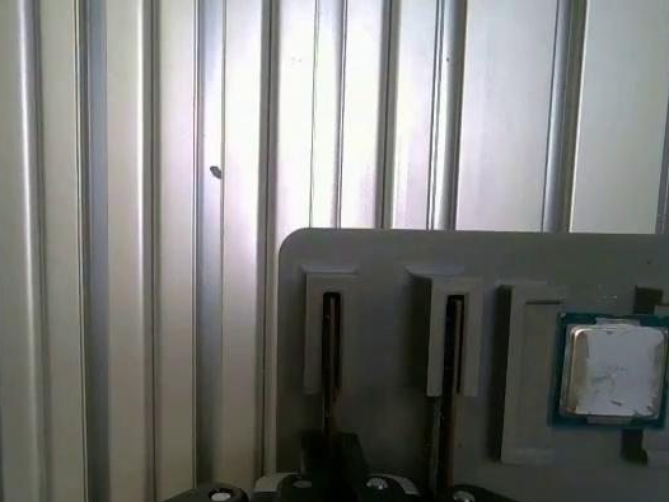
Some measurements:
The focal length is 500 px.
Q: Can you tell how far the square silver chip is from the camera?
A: 6.1 in.
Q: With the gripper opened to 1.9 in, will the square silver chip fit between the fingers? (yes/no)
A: Yes.
